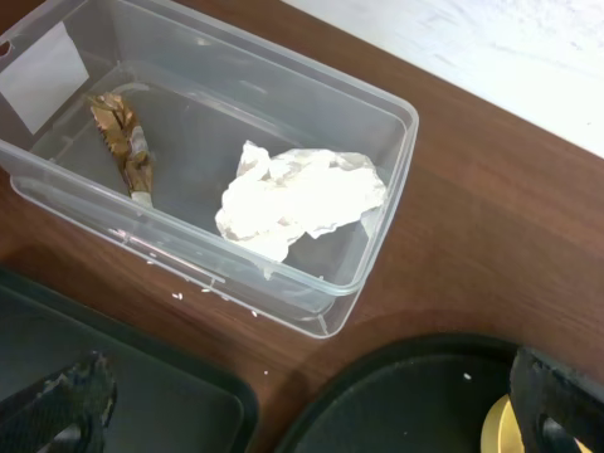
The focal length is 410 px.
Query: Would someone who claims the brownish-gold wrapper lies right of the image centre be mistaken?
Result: yes
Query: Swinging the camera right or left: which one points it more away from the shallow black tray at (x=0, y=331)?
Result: right
